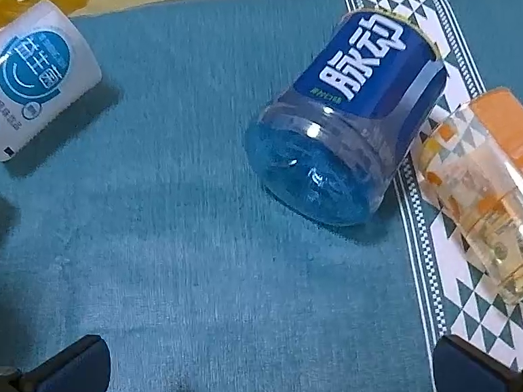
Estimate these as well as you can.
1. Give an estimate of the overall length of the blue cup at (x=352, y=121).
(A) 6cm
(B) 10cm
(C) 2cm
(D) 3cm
B
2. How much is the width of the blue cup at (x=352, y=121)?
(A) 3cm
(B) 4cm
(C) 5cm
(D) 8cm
C
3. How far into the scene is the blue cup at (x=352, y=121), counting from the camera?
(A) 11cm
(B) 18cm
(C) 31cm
B
